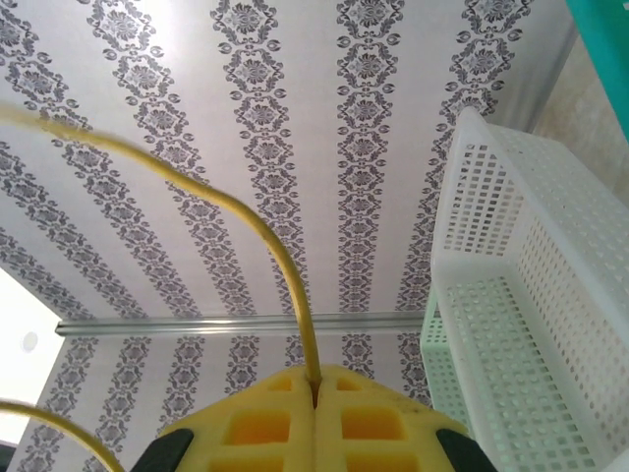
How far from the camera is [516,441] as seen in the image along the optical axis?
14.86 inches

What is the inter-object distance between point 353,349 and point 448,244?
0.461m

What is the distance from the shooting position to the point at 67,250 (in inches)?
29.25

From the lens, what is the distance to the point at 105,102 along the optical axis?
0.492 metres

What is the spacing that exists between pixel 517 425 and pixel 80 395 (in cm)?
91.2

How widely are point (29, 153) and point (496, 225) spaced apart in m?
0.667

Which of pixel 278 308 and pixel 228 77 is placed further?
pixel 278 308

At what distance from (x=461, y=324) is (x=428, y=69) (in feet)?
1.034

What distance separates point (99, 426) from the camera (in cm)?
83.9

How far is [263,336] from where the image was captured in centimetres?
94.5

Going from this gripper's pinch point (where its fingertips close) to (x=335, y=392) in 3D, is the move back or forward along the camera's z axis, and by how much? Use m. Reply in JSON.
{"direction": "back", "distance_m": 0.017}

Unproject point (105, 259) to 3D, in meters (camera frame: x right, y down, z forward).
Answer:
(-0.417, 0.038, 0.766)

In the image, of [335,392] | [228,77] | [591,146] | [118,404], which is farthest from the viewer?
[118,404]

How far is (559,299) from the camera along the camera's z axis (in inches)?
16.23

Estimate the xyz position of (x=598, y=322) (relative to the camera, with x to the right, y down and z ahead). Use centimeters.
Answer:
(26.2, 7.6, 35.3)

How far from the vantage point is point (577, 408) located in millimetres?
381

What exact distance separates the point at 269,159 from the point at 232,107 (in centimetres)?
9.6

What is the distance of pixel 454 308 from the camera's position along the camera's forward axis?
50.9 centimetres

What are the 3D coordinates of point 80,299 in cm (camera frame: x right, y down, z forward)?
(-54.5, 13.8, 89.1)

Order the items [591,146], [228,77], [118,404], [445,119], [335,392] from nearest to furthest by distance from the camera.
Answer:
[335,392] < [591,146] < [228,77] < [445,119] < [118,404]

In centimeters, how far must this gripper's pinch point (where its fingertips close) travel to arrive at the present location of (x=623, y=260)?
25.0

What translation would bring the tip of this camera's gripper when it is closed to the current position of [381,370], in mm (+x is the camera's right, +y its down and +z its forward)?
(153, 262, 788)

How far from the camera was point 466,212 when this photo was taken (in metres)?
0.501

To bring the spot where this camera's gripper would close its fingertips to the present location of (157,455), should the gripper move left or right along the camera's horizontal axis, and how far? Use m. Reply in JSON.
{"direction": "left", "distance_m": 0.024}

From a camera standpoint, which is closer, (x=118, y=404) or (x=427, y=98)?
(x=427, y=98)

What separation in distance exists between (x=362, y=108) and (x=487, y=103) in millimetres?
159
